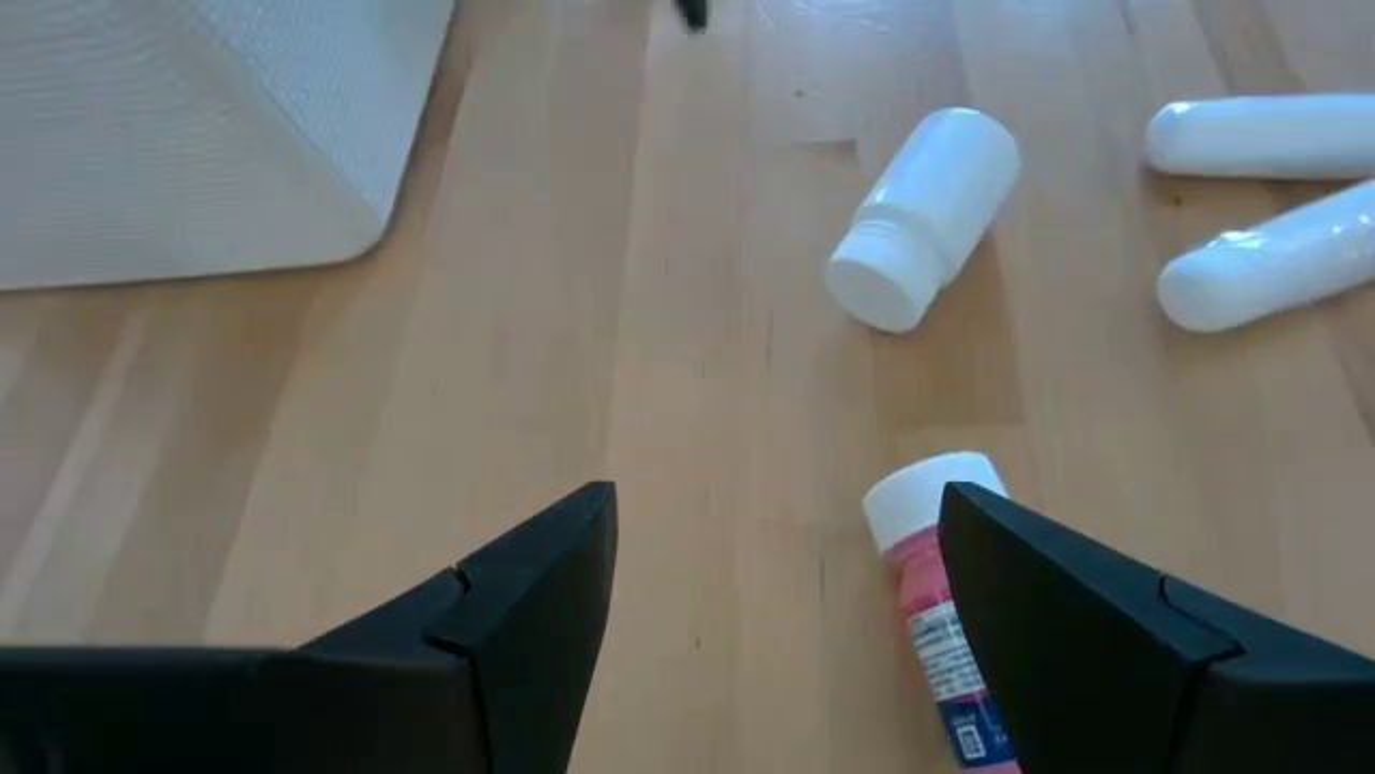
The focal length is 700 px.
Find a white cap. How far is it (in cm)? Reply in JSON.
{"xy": [905, 495], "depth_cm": 19.3}
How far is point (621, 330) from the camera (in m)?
0.269
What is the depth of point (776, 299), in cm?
26.4
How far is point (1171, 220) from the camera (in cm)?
25.1
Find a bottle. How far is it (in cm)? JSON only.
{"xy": [942, 185], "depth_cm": 23.1}
